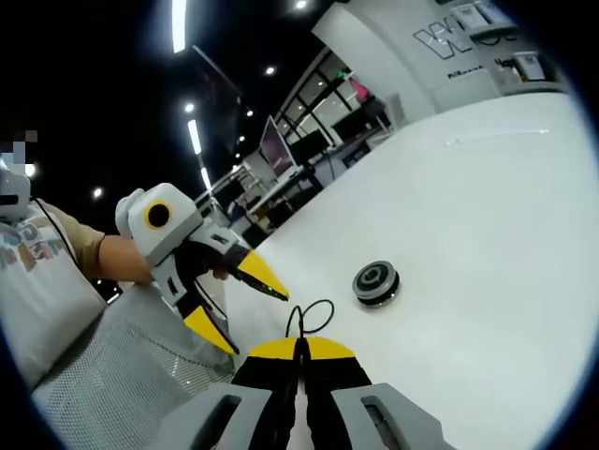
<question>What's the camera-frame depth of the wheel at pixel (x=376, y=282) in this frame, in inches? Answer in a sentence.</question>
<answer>The range from the camera to the wheel at pixel (x=376, y=282) is 6.2 inches.</answer>
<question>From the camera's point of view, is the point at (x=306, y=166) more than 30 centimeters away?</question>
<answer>Yes.</answer>
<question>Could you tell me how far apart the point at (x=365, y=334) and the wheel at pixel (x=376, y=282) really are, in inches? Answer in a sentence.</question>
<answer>A straight line from the point at (x=365, y=334) to the wheel at pixel (x=376, y=282) would be 1.8 inches long.</answer>
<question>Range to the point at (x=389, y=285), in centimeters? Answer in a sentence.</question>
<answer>The point at (x=389, y=285) appears at a camera distance of 14.9 centimeters.</answer>
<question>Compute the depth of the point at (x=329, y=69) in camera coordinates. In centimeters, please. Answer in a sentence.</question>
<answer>In camera coordinates, the point at (x=329, y=69) has a depth of 239.5 centimeters.</answer>
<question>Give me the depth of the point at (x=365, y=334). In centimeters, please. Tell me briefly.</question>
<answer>The point at (x=365, y=334) sits 14.2 centimeters from the camera.</answer>
